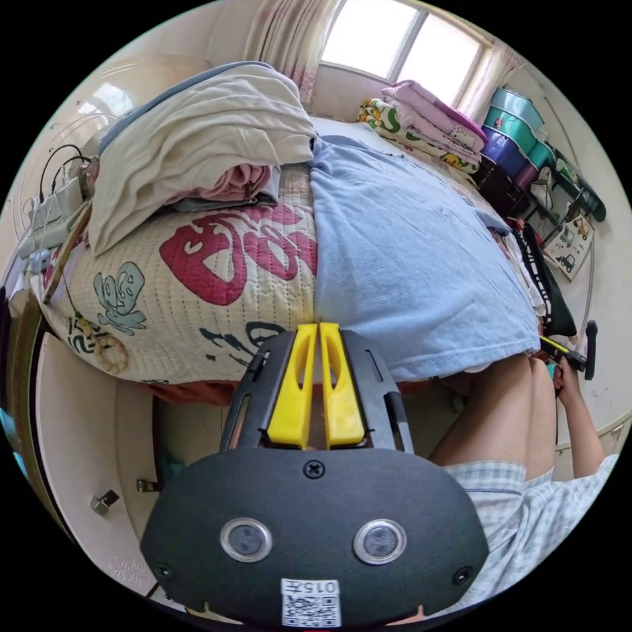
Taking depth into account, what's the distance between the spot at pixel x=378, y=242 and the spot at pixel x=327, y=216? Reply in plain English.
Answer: Around 0.074 m, point to point.
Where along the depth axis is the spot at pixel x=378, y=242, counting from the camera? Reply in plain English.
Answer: Estimated at 0.219 m.
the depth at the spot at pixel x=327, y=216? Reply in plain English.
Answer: The depth is 0.224 m.
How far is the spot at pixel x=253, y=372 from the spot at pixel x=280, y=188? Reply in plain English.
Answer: 0.324 m
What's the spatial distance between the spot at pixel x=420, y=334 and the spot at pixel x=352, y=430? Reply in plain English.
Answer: Estimated: 0.139 m.
